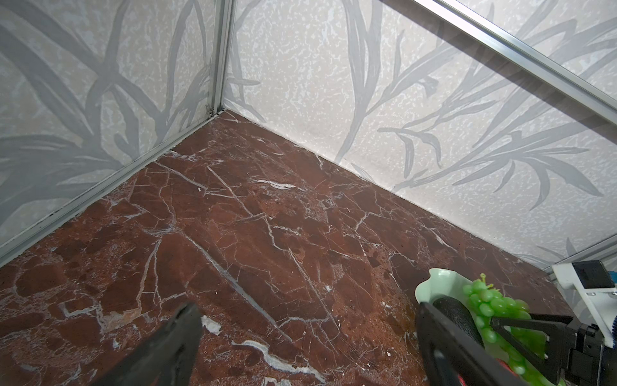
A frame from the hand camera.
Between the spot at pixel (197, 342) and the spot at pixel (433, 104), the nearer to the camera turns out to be the spot at pixel (197, 342).
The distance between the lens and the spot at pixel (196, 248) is 32 cm.
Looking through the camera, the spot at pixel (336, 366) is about 29 cm away.
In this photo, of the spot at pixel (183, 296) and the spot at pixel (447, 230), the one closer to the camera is the spot at pixel (183, 296).
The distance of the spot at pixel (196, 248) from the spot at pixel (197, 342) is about 26 cm.
